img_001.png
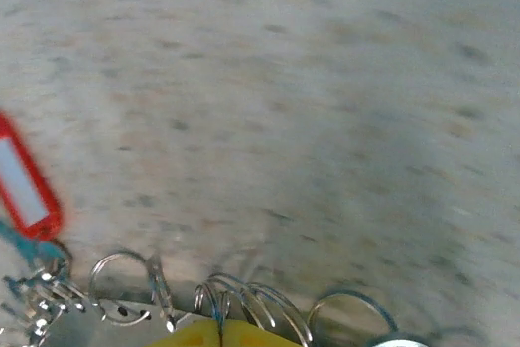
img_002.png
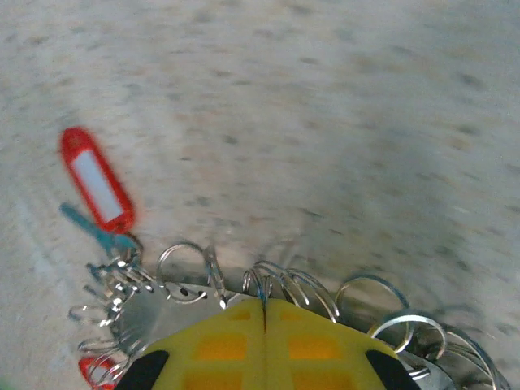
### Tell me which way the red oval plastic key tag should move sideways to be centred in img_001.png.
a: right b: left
a

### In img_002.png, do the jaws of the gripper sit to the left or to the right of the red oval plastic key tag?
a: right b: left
a

